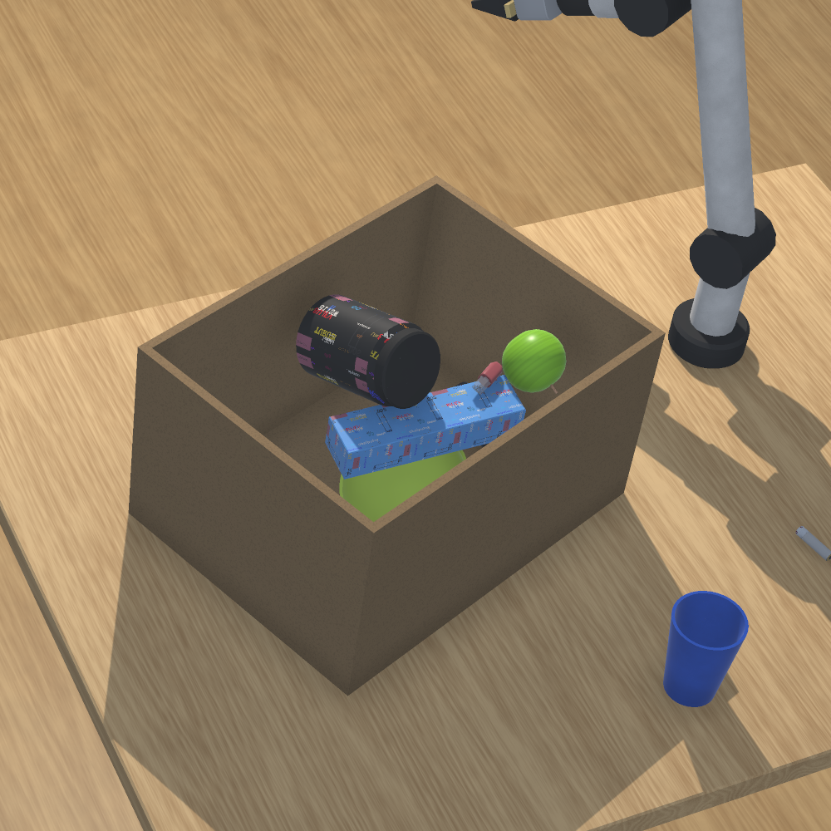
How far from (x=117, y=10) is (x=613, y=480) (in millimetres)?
2170

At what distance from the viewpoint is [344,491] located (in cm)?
234.1

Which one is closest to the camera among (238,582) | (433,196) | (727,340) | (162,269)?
(238,582)

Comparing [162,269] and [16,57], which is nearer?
[162,269]

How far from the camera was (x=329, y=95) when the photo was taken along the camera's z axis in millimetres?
4187

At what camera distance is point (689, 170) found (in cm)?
415.7

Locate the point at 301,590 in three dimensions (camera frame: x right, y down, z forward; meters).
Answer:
(-0.103, 0.158, 2.182)

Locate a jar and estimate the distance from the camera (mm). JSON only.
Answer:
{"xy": [367, 351], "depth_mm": 2250}

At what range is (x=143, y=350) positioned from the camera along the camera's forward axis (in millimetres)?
2185

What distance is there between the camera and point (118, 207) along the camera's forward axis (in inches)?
153.68

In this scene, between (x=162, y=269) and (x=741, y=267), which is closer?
(x=741, y=267)

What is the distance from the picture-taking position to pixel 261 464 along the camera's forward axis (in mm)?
2133

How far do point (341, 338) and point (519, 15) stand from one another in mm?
436

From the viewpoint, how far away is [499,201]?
4.03 metres

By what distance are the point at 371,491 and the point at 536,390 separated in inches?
7.49

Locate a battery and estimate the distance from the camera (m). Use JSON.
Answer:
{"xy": [813, 543], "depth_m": 2.410}

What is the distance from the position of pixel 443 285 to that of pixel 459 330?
5.1cm

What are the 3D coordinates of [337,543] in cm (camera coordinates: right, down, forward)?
(-6.8, 11.1, 210.4)

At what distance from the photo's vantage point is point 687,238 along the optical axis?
2.75 m
